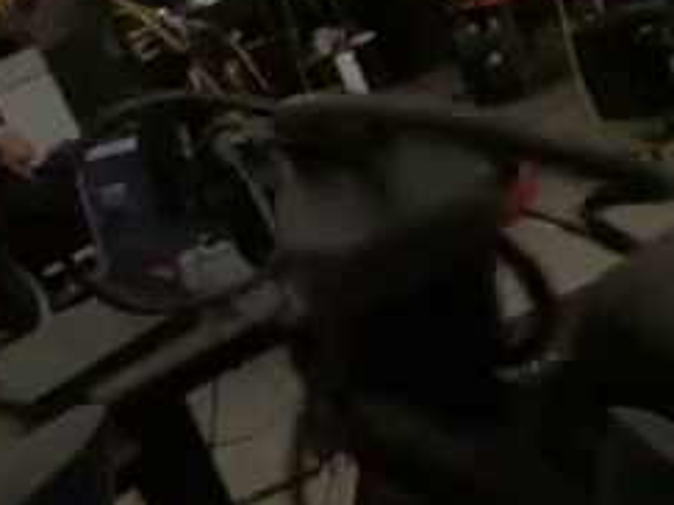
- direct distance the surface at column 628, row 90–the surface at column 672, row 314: 5.17 m
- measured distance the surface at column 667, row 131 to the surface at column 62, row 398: 4.26 m
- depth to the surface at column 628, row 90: 5.10 m
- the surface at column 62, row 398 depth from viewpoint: 1.19 m
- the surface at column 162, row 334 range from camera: 1.24 m
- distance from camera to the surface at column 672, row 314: 0.24 m
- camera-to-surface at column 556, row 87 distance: 5.70 m
